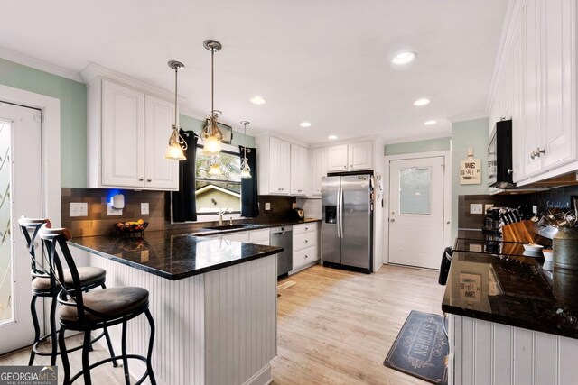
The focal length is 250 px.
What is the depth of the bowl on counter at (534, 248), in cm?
160.4
